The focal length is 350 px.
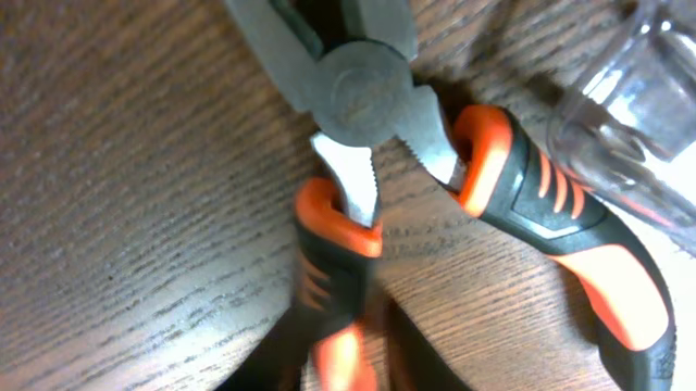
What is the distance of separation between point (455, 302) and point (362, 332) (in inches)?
1.06

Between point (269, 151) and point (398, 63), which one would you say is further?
point (269, 151)

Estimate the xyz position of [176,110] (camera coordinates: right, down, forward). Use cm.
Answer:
(-3.3, -1.6, 6.8)

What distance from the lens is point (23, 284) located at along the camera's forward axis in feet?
0.297

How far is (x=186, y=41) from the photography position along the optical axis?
0.203 ft

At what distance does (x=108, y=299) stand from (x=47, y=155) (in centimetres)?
4.1

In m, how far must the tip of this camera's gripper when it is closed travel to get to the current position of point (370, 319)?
0.007

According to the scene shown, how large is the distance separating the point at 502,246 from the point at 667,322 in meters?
0.035

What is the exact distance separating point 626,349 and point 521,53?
0.235 feet

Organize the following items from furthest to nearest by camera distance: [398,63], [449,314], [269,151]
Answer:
1. [449,314]
2. [269,151]
3. [398,63]

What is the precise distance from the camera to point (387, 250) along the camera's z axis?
3.33 inches

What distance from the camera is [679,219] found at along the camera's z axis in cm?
6.4

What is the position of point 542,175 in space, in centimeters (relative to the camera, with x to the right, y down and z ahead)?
(3.2, -0.3, 5.7)

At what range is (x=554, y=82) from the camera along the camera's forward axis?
6.5 cm

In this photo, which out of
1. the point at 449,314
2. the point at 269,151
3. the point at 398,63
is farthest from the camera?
the point at 449,314

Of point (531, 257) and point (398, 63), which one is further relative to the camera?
point (531, 257)

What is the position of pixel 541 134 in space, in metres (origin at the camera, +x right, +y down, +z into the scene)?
(0.039, -0.012, 0.070)

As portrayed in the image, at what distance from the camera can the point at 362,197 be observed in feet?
0.215

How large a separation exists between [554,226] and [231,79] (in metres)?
0.063

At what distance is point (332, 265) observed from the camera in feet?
0.229

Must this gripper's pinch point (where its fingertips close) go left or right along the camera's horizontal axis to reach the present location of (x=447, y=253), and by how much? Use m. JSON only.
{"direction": "right", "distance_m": 0.025}

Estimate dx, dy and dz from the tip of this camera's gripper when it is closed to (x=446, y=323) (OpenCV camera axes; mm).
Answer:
(28, 1, 2)

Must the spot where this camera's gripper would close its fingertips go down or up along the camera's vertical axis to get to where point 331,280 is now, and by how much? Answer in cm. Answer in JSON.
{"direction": "up", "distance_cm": 1.7}

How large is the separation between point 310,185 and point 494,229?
44mm

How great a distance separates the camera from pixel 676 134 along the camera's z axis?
0.187ft

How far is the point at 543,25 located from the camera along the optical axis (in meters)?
0.060
